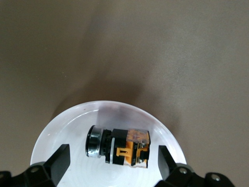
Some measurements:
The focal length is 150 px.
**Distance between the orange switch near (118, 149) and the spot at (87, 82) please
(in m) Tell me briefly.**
About 0.087 m.

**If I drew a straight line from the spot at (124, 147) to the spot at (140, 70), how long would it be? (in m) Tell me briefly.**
0.086 m

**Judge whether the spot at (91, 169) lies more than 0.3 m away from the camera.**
No

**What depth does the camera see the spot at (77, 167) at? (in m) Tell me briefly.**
0.191 m.

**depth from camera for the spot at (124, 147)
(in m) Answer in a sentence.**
The depth is 0.149 m.

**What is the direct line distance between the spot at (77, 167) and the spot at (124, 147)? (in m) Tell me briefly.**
About 0.084 m, straight-line.

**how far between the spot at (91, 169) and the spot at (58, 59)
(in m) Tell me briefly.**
Around 0.144 m.

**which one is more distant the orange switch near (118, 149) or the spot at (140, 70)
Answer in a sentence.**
The spot at (140, 70) is further.

